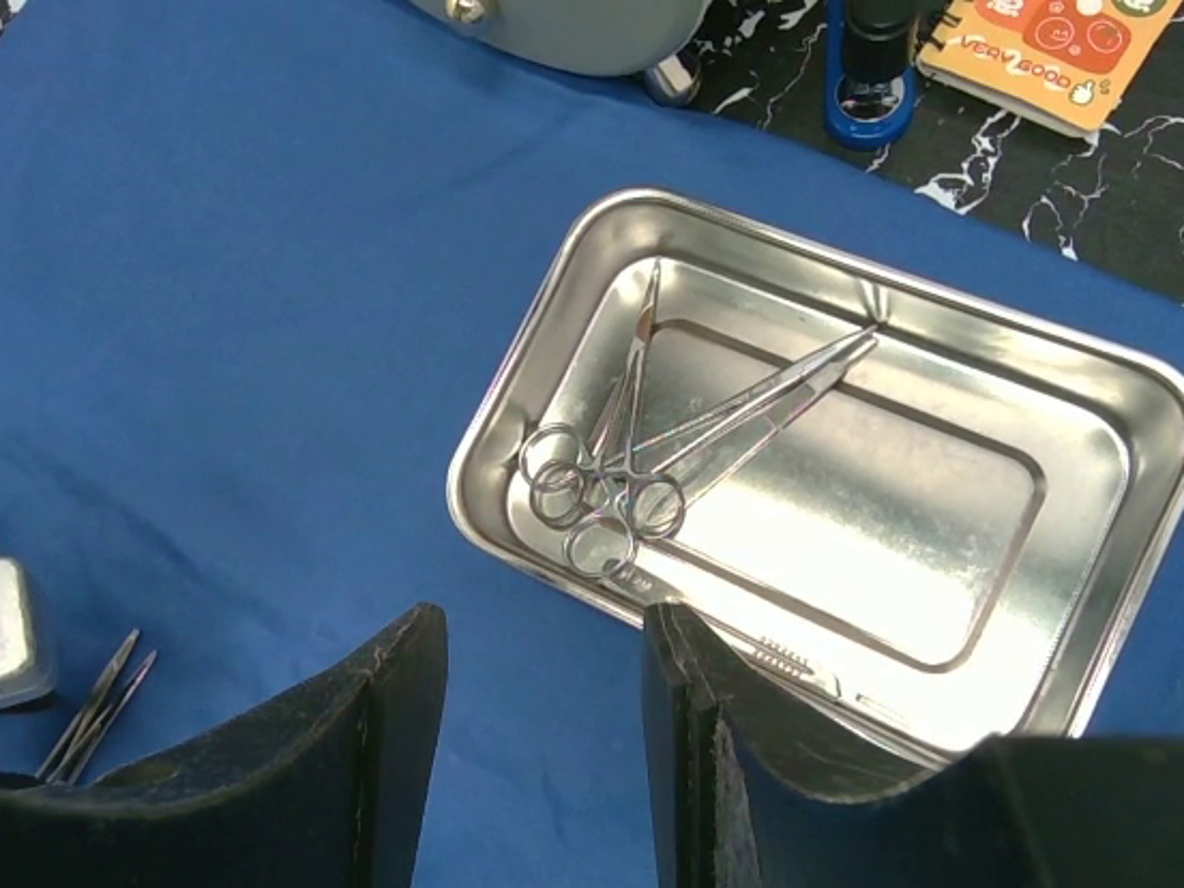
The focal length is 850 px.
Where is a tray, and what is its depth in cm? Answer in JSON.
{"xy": [931, 558], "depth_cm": 32.6}
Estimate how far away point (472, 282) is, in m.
0.39
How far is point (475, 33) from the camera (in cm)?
39.3
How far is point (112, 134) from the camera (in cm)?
46.1
